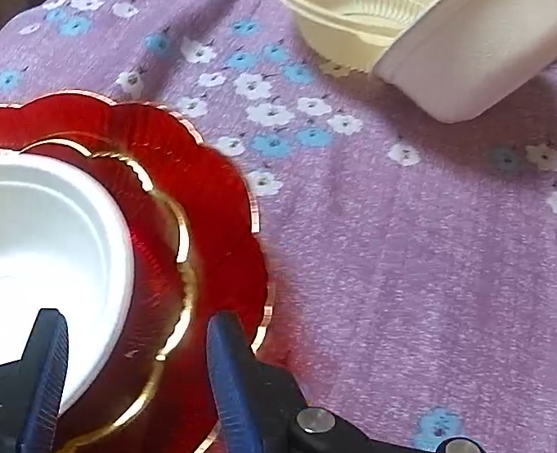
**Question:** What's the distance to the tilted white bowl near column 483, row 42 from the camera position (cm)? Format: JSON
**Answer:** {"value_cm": 21.7}

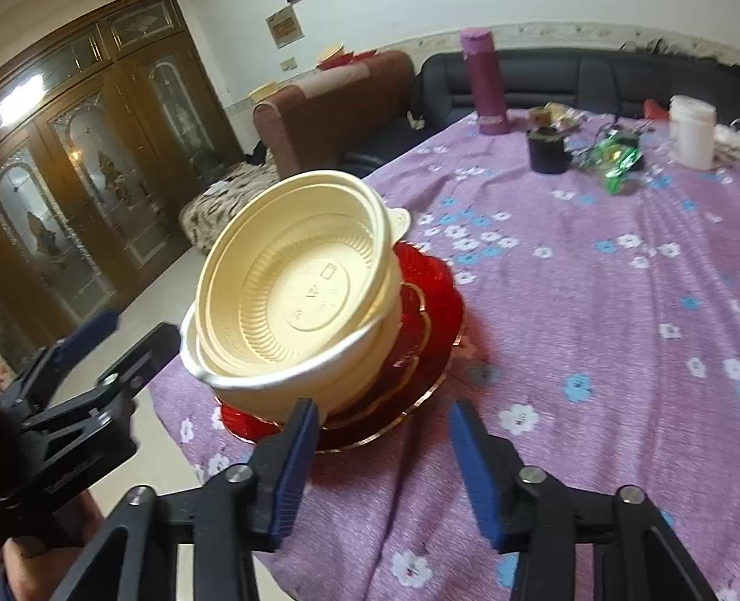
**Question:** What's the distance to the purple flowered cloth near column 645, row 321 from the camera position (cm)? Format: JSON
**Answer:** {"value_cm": 21.6}

